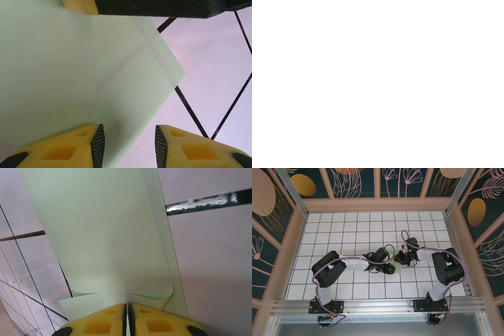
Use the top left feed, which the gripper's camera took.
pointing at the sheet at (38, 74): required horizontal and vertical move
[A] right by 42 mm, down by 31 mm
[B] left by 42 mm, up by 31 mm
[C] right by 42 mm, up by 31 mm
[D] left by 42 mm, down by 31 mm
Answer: [B] left by 42 mm, up by 31 mm
